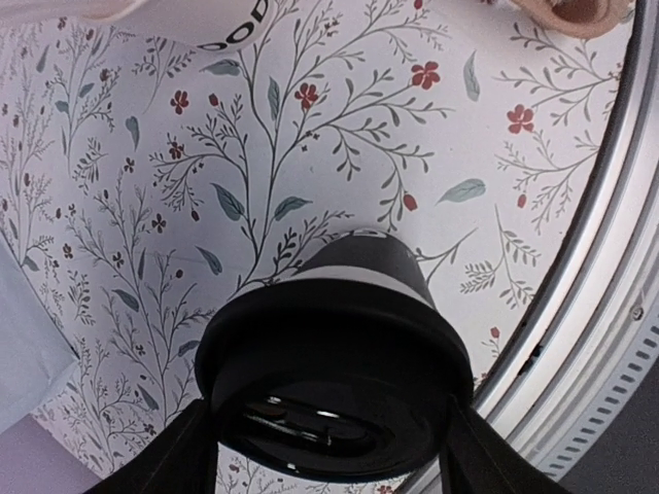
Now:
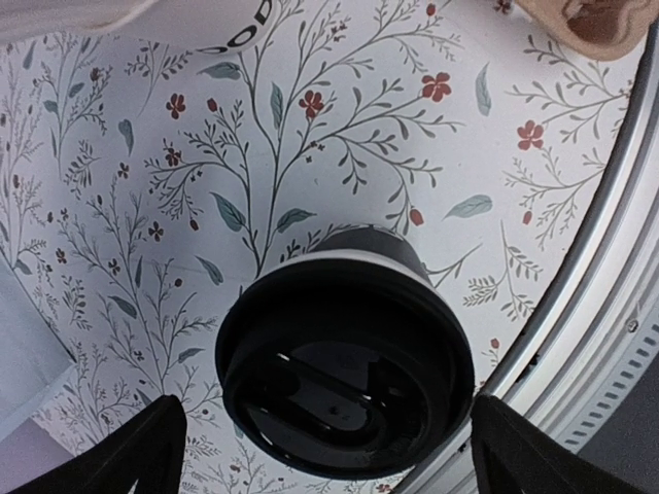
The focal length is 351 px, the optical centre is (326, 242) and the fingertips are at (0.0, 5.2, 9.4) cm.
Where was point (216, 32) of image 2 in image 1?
[215, 28]
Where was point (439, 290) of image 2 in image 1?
[435, 279]
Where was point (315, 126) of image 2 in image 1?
[310, 116]
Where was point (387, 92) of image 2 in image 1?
[378, 81]
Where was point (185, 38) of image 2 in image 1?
[187, 34]
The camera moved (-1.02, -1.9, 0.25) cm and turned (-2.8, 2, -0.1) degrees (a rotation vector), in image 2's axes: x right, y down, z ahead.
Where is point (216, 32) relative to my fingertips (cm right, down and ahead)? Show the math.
Same point in image 1: (215, 28)
Lens distortion: too large to triangulate
Depth ≈ 15.0 cm
Right of the camera ≈ -5.5 cm
Down from the camera ≈ -10.6 cm
Offset = (right, down, depth) - fingertips = (-5.5, -10.6, 15.0) - (0.0, 5.2, 9.4) = (-5.5, -15.8, 5.6) cm
Between the fingers? no
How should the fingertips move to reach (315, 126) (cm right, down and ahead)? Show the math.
Same point in image 1: (310, 116)
Lens distortion: small
Corrected for the turn = (310, 116) rotated by (2.8, -2, 0.1) degrees = (298, 96)
Disparity in y = 96 - 126 = -30 px
Pixels from centre = 96 - 242 = -146 px
Depth = (focal length * move down - pixels from centre * move ahead) / disparity = (351 * (-1.9) - (-146) * 0.25) / (-30) = (-666.9 - (-36.5)) / (-30) = -630.4 / (-30) = 21.0 cm
Right of the camera ≈ -0.7 cm
Down from the camera ≈ -7.2 cm
Offset = (right, down, depth) - fingertips = (-0.7, -7.2, 21.0) - (0.0, 5.2, 9.4) = (-0.7, -12.4, 11.6) cm
Between the fingers? no
